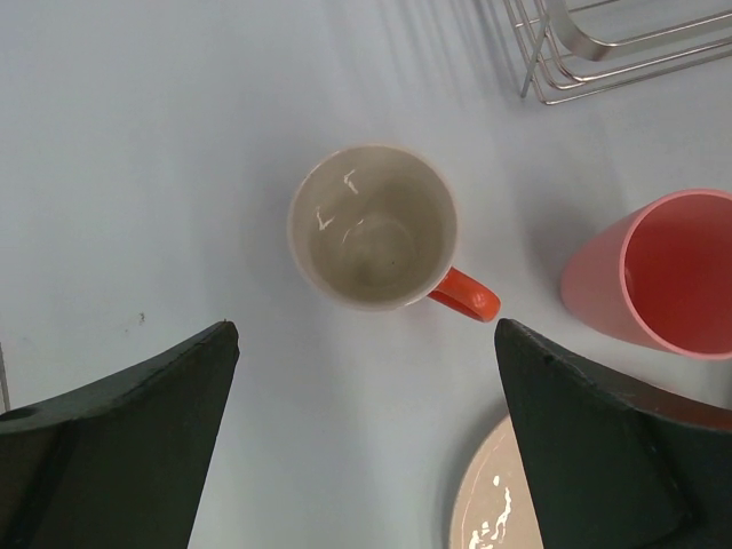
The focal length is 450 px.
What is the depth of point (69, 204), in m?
0.320
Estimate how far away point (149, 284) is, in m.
0.313
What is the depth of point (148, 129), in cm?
32.3
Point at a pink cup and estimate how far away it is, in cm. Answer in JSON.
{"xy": [649, 283], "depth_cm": 28.6}
